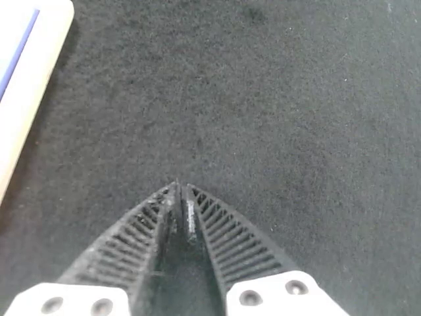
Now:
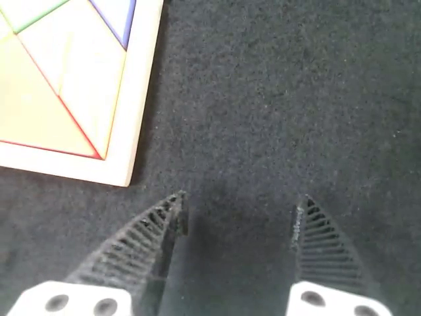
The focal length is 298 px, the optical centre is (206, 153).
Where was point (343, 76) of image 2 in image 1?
[230, 170]
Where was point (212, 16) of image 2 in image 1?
[110, 90]
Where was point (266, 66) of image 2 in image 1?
[159, 150]
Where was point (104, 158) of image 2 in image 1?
out of view
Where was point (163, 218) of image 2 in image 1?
on the gripper
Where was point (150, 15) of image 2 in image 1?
[38, 77]
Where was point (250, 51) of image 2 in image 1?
[145, 133]
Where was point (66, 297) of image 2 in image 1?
on the gripper
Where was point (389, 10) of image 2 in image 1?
[273, 118]
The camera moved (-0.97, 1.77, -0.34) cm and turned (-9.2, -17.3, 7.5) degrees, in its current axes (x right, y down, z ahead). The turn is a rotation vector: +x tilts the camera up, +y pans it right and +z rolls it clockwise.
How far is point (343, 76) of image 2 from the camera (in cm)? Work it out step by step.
Same point in image 1: (230, 170)
Lens distortion: small
Corrected for the turn = (230, 170) rotated by (9.2, 17.3, -7.5) degrees = (325, 111)
Shift in y = 111 - 76 = 35 px
Pixels from centre = 111 - 153 = -42 px
Depth = (focal length * move down - pixels from centre * move ahead) / shift = (298 * 1.77 - (-42) * (-0.34)) / 35 = (527.46 - 14.28) / 35 = 513.18 / 35 = 14.7 cm
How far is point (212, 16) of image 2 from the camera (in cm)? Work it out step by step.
Same point in image 1: (110, 90)
Lens distortion: small
Corrected for the turn = (110, 90) rotated by (9.2, 17.3, -7.5) degrees = (191, 50)
Shift in y = 50 - 16 = 34 px
Pixels from centre = 50 - 153 = -103 px
Depth = (focal length * move down - pixels from centre * move ahead) / shift = (298 * 1.77 - (-103) * (-0.34)) / 34 = (527.46 - 35.02) / 34 = 492.44 / 34 = 14.5 cm
